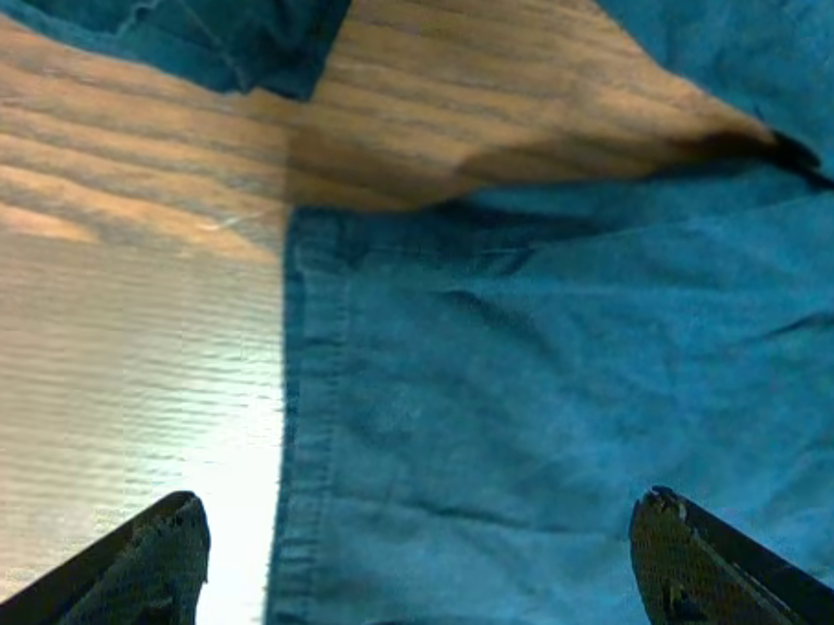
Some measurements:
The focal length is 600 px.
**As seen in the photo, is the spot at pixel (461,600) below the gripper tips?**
yes

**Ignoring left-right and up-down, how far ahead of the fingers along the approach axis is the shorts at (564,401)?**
0.12 m

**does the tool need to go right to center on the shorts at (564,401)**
yes

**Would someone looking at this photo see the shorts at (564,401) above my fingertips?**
yes

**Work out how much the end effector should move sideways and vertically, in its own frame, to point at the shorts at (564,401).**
right by 0.06 m, down by 0.06 m

